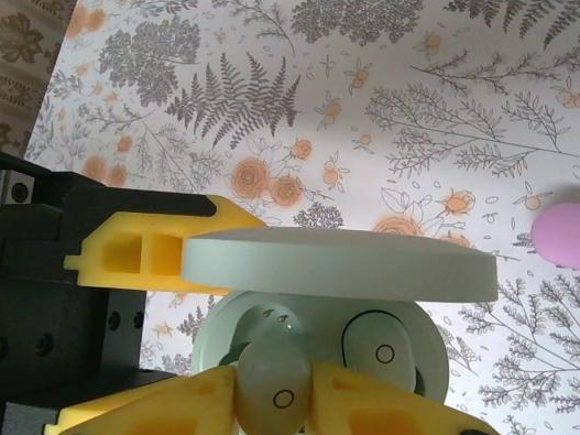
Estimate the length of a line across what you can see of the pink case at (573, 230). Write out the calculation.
Physical size ≈ 4.0 cm
Opposite edges: (571, 268), (575, 204)
Size in pixels = √((575 - 571)² + (268 - 204)²) = 64 px
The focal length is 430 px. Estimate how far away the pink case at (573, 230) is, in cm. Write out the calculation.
Depth = focal length · physical size / size in pixels = 430 · 4.0 / 64 = 26.9 cm
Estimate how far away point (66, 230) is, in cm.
10.7
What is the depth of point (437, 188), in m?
0.33
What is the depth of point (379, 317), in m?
0.10
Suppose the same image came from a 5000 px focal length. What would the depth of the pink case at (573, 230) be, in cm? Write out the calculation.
Depth = focal length · physical size / size in pixels = 5000 · 4.0 / 64 = 312.5 cm
